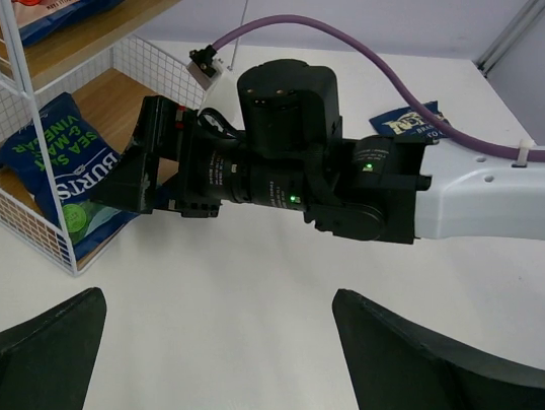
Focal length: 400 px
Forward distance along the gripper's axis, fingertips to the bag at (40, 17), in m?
~0.161 m
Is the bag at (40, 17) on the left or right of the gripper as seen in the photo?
Left
